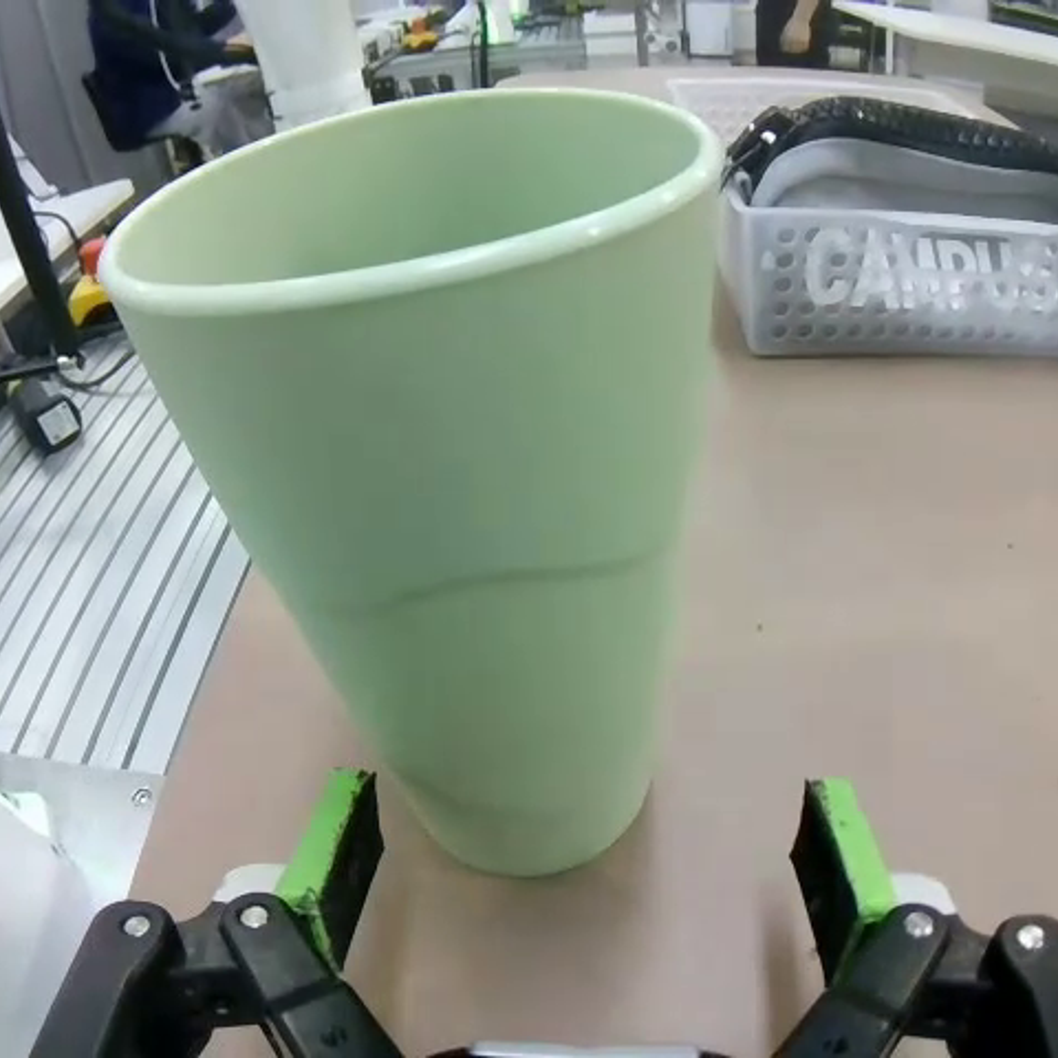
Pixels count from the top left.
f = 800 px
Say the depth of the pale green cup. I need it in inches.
Approx. 3.3 in.

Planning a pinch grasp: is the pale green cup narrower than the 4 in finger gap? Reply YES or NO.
YES.

